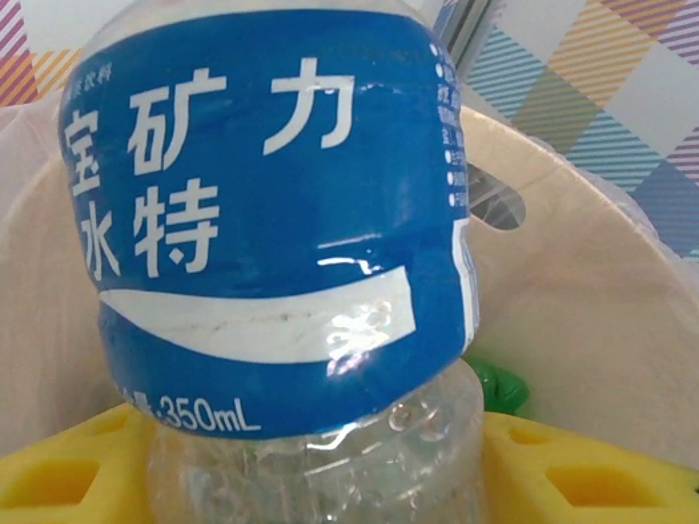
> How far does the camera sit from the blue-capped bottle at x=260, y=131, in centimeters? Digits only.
5.4
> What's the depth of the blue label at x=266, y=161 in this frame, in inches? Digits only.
2.1
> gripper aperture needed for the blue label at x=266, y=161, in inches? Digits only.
1.9
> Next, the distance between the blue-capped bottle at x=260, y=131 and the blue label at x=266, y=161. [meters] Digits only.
0.003
